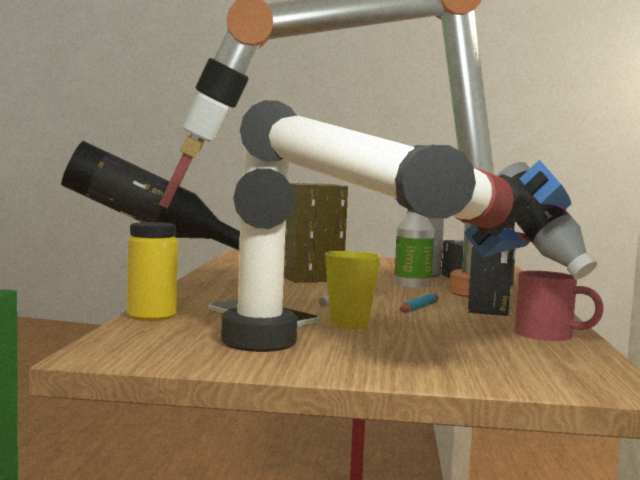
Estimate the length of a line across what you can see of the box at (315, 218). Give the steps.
Physical size ≈ 16.5 cm
Endpoints: (313, 281), (317, 184)
Apparent size = √((317 - 313)² + (281 - 184)²) = 97 px
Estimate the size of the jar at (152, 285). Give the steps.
Physical size ≈ 12.3 cm
Endpoints: (152, 222), (152, 320)
Apparent size = 320 - 222 = 98 px
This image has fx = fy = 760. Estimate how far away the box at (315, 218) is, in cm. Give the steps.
Depth = focal length × physical size / apparent size = 760 × 16.5 / 97 = 129.3 cm
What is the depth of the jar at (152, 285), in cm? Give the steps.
Depth = focal length × physical size / apparent size = 760 × 12.3 / 98 = 95.4 cm
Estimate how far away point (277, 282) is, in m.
0.848
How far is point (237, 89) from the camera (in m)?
1.129
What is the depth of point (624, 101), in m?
3.968
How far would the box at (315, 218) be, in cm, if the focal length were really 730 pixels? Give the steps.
Depth = focal length × physical size / apparent size = 730 × 16.5 / 97 = 124.2 cm
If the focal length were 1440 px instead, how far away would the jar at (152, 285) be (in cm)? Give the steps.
Depth = focal length × physical size / apparent size = 1440 × 12.3 / 98 = 180.7 cm
